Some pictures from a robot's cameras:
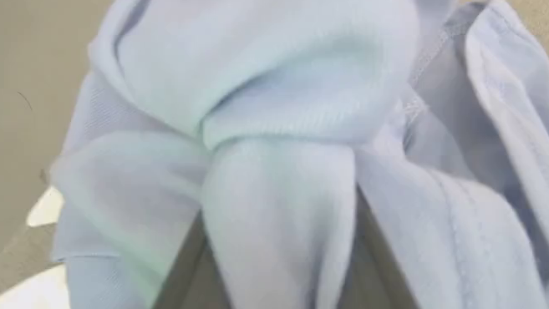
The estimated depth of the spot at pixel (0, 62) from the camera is 71.9 cm.
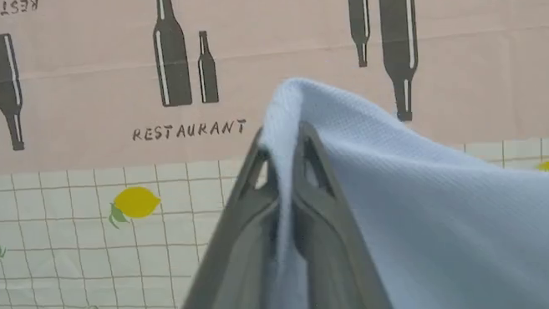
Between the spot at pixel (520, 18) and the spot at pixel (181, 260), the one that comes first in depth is the spot at pixel (520, 18).
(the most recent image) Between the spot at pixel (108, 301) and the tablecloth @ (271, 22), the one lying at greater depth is the spot at pixel (108, 301).
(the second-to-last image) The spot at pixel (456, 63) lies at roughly 18.6 cm from the camera.
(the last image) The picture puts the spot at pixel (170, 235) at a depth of 65.4 cm.
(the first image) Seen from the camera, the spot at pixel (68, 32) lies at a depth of 73.9 cm.
